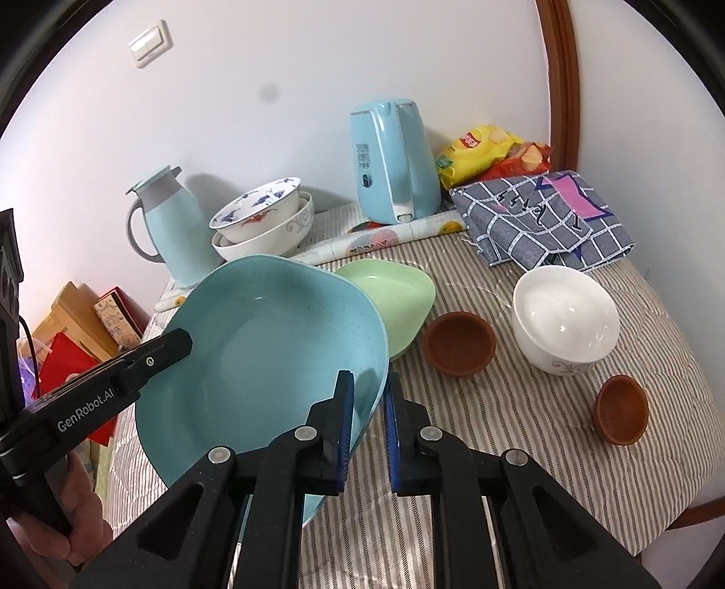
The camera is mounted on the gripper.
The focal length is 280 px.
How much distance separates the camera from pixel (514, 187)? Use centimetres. Its depth is about 35.5 cm.
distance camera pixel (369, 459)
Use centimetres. It's roughly 23.2 cm from the lens.
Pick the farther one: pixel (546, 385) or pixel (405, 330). The more distant is pixel (405, 330).
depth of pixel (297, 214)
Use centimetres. Depth: 40.7 cm.
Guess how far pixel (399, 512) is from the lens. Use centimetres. I'd estimate 19.3 cm.
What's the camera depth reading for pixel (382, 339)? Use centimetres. I'd say 12.3 cm.
